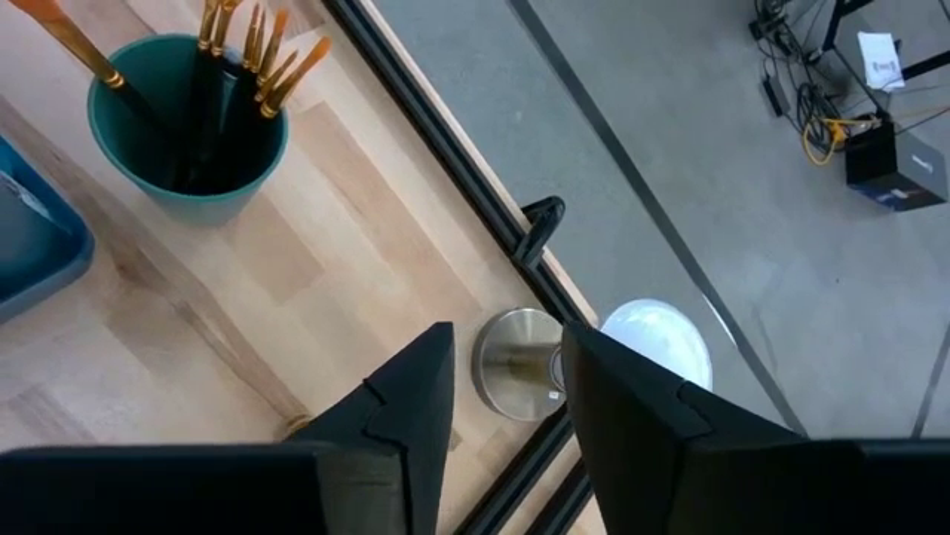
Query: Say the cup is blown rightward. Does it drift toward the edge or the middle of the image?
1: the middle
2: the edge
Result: 1
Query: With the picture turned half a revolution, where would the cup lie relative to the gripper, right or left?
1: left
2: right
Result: 2
